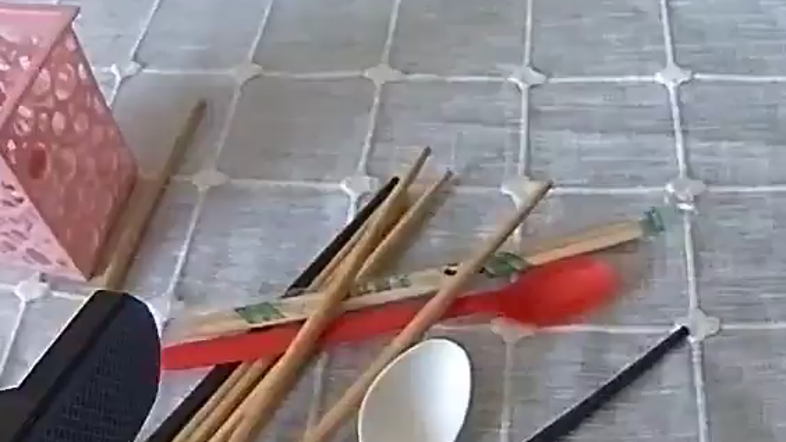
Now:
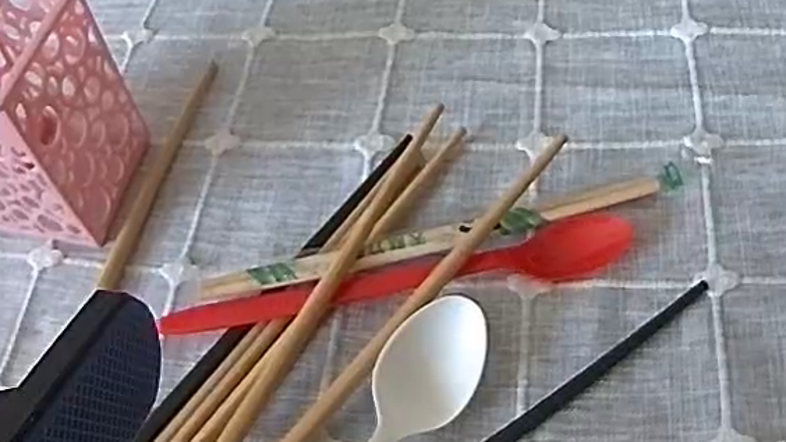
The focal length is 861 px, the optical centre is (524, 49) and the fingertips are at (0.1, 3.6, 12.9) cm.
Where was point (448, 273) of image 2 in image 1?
[434, 315]
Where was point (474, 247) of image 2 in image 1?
[459, 290]
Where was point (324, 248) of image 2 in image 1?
[310, 288]
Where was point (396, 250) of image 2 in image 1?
[382, 291]
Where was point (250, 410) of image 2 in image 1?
out of view
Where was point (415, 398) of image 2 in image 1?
[401, 438]
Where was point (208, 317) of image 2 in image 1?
[195, 353]
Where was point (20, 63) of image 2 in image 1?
[11, 97]
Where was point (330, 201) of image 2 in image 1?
[317, 240]
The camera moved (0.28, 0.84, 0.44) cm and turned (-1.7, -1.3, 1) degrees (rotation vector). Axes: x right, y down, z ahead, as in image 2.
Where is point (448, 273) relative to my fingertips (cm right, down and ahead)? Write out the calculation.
Match in image 1: (434, 315)
Lens distortion: too large to triangulate
Estimated depth ≈ 30.8 cm
Right of the camera ≈ -2.8 cm
Down from the camera ≈ 8.2 cm
Offset = (right, down, depth) - fingertips = (-2.8, 8.2, 30.8) - (0.1, 3.6, 12.9) = (-2.9, 4.6, 17.9) cm
Is that point where the fingertips would close? no
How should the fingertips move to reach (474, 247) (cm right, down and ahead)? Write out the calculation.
Match in image 1: (459, 290)
Lens distortion: too large to triangulate
Estimated depth ≈ 31.7 cm
Right of the camera = (x - centre x) · depth / focal length = (474 - 524) · 31.7 / 861 = -1.8 cm
Down from the camera = (y - centre y) · depth / focal length = (247 - 49) · 31.7 / 861 = 7.3 cm
Offset = (right, down, depth) - fingertips = (-1.8, 7.3, 31.7) - (0.1, 3.6, 12.9) = (-1.9, 3.7, 18.8) cm
Is that point where the fingertips would close? no
